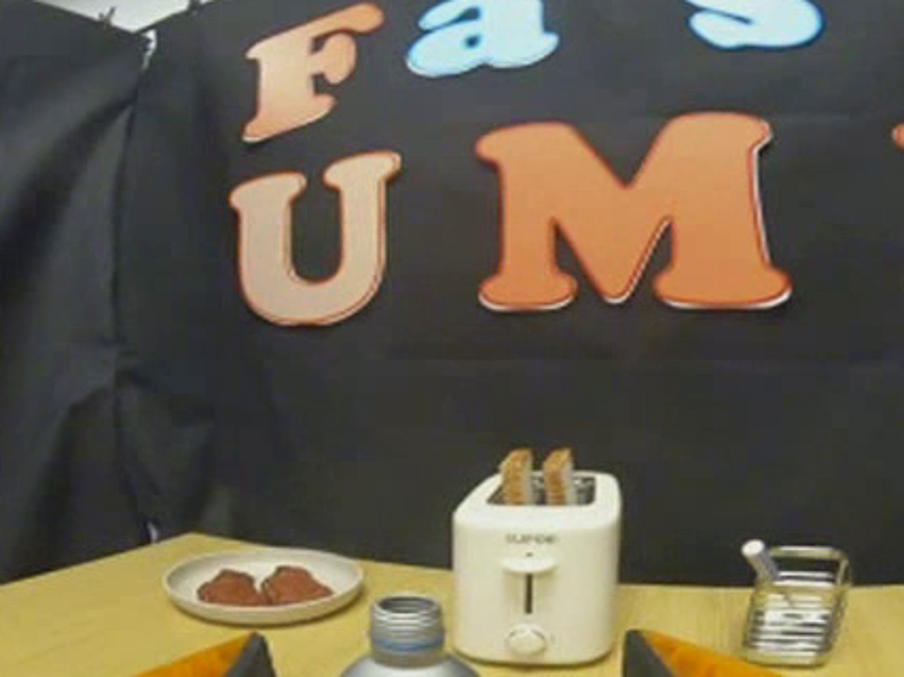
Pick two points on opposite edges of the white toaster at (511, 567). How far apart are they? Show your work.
Physical size ≈ 12.5 cm
Edges: (453, 566), (616, 569)
Apparent size = √((616 − 453)² + (569 − 566)²) = 163 px
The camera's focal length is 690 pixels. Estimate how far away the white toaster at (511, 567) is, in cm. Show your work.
Depth = focal length × physical size ÷ apparent size = 690 × 12.5 ÷ 163 = 52.9 cm
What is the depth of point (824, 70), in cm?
59.3
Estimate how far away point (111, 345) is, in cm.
95.3
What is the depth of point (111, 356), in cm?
94.9
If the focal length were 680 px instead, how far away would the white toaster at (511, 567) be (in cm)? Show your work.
Depth = focal length × physical size ÷ apparent size = 680 × 12.5 ÷ 163 = 52.1 cm
